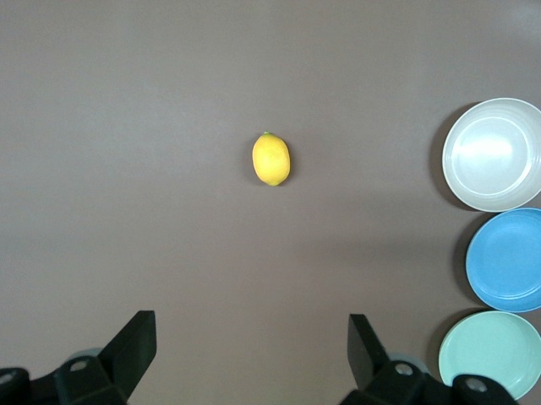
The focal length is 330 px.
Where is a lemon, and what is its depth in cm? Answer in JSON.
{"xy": [269, 153], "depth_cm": 53.7}
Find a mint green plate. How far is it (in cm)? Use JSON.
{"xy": [494, 345], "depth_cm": 62.1}
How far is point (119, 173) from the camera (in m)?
0.598
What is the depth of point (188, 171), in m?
0.597
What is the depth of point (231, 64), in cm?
57.2
